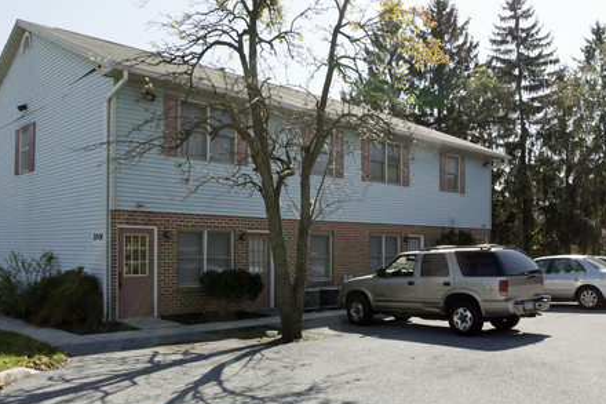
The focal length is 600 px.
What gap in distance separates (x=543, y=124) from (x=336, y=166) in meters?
25.4

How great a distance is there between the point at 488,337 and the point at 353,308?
3.11m

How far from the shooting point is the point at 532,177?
38.8 metres

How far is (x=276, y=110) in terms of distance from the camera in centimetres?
1314

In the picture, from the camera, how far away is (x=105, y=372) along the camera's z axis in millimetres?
8226

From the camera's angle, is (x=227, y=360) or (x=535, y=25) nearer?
(x=227, y=360)

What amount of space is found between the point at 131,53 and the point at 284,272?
870 centimetres

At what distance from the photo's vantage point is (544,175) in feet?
127

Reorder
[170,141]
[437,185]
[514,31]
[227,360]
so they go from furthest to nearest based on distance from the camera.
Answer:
[514,31], [437,185], [170,141], [227,360]

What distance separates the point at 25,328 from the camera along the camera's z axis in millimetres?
12018

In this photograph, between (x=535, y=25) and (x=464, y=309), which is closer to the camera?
(x=464, y=309)

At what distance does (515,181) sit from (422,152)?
1904 centimetres

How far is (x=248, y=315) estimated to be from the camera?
14.8 meters

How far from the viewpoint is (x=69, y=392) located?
7.12 metres

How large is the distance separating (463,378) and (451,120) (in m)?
34.0

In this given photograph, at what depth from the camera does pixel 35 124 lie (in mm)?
16848

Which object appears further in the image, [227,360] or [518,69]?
[518,69]

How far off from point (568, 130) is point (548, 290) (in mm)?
21345

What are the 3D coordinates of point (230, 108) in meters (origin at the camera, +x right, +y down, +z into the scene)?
(-1.34, -1.73, 11.05)

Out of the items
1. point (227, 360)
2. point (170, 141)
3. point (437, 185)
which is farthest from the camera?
point (437, 185)

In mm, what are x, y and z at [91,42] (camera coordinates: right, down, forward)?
(-6133, -4632, 17083)

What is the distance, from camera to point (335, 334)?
40.0 feet

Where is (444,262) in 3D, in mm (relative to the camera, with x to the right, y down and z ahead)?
(2798, 1203, 12271)
